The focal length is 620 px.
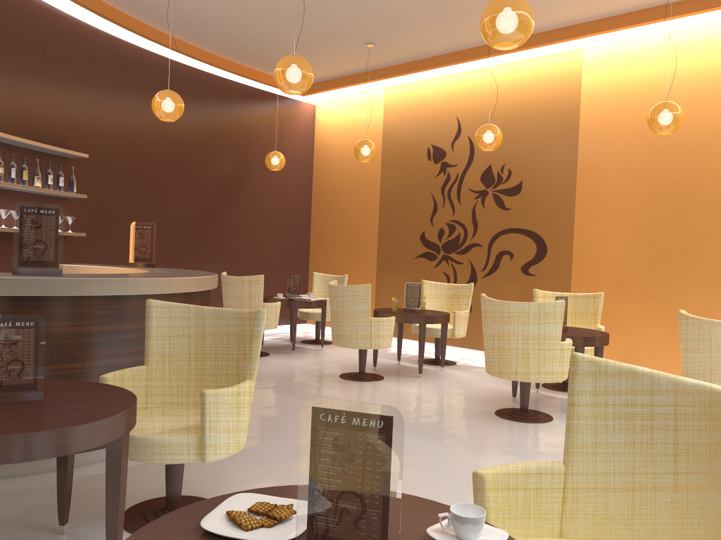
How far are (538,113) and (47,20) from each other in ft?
18.6

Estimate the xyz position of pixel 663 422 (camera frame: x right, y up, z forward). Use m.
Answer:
(0.87, -0.44, 1.80)

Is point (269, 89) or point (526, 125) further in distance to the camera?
point (269, 89)

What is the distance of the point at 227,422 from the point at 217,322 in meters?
0.67

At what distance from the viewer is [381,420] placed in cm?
118

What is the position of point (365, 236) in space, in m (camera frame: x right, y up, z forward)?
(0.08, 0.52, 9.73)

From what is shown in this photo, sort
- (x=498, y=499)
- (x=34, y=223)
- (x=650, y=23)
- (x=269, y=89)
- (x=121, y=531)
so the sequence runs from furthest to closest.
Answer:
1. (x=269, y=89)
2. (x=650, y=23)
3. (x=34, y=223)
4. (x=121, y=531)
5. (x=498, y=499)

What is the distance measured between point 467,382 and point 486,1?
13.1 ft

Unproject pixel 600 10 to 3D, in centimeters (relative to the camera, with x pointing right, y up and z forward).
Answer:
(254, 275, 660)

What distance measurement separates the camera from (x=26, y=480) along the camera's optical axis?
3.37m

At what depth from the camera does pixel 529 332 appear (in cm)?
490

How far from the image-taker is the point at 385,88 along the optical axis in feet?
31.1

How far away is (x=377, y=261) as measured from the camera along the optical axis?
31.3 ft

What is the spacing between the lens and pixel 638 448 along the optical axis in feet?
6.05

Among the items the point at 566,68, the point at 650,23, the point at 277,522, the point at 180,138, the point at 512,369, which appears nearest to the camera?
the point at 277,522

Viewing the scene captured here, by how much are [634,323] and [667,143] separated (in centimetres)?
200

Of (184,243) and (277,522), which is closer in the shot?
(277,522)

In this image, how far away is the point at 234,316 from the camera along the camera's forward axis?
3258mm

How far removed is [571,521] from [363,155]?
639 cm

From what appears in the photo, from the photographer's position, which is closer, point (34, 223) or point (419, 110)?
point (34, 223)

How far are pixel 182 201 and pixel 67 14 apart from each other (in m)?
2.66

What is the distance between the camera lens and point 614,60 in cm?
716

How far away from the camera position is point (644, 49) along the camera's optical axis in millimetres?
6939
